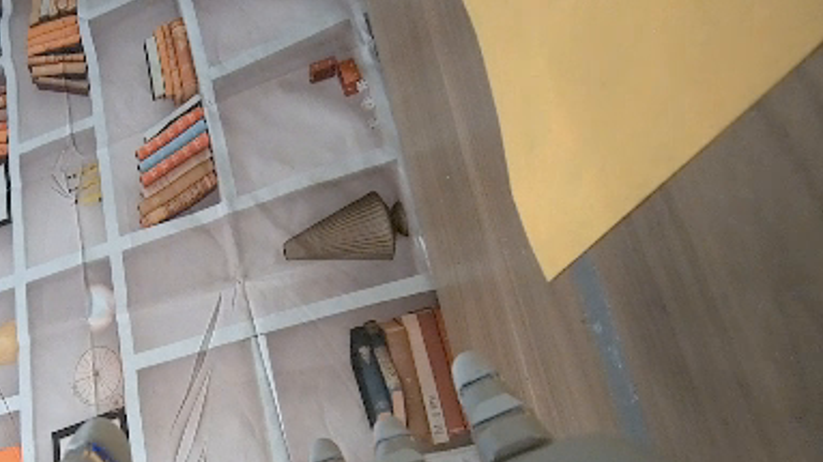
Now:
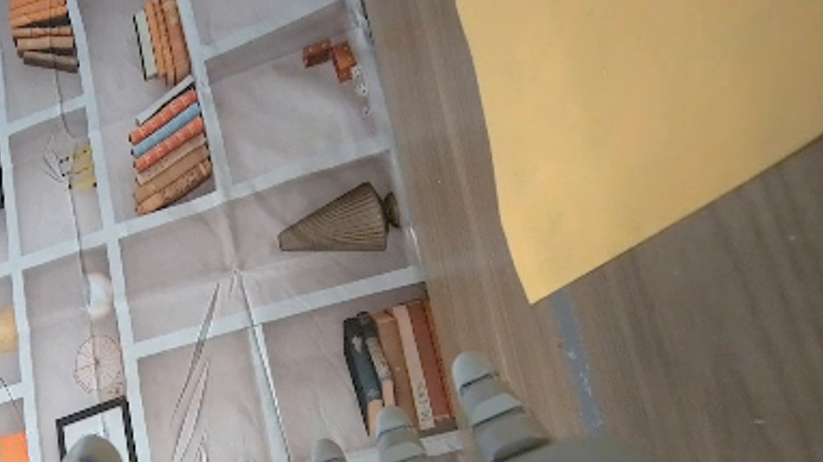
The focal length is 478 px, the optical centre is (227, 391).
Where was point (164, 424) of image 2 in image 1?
[163, 437]
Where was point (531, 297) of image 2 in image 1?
[549, 274]
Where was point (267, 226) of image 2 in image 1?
[272, 236]
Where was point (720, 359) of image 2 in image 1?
[785, 285]
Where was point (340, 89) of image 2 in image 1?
[346, 102]
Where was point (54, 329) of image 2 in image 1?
[55, 341]
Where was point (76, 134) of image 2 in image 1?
[84, 152]
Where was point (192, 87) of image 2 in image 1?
[199, 105]
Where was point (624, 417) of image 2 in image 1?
[664, 387]
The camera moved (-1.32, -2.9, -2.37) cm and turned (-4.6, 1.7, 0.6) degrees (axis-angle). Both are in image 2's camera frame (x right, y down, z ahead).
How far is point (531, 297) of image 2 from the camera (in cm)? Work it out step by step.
Same point in image 1: (549, 274)
Lens distortion: small, but non-square pixels can throw off triangulation
Depth by eye ≈ 27.0 cm
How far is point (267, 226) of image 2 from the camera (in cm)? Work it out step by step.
Same point in image 1: (272, 236)
Lens distortion: small, but non-square pixels can throw off triangulation
Depth by eye ≈ 54.6 cm
